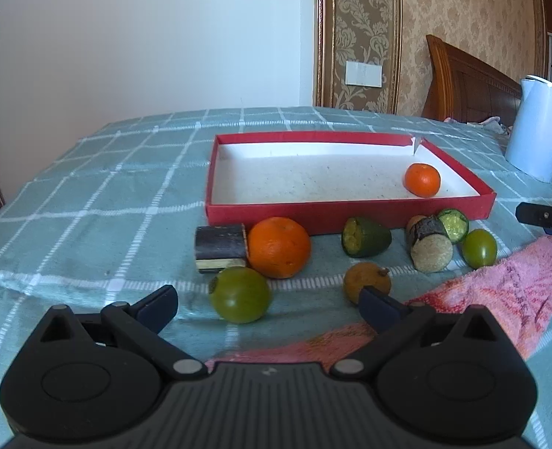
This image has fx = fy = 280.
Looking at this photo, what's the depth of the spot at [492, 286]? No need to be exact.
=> around 15 centimetres
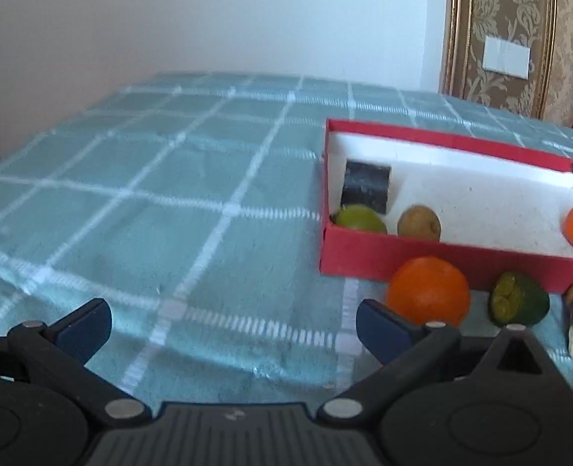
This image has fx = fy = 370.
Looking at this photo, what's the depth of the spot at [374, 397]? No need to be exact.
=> around 7 centimetres
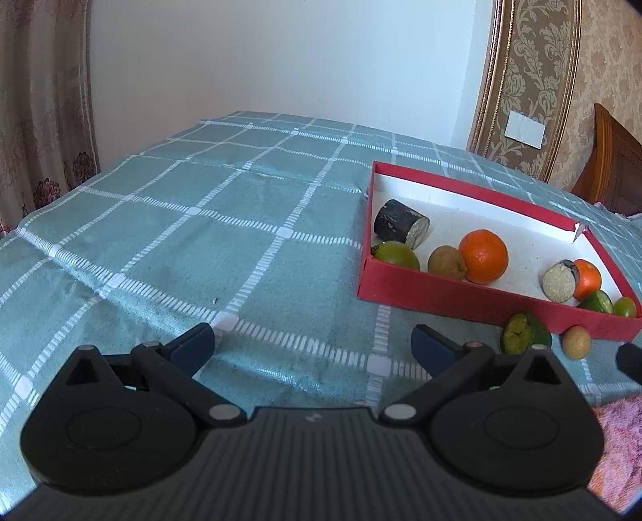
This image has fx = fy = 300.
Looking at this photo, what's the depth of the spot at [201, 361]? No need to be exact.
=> around 12 centimetres
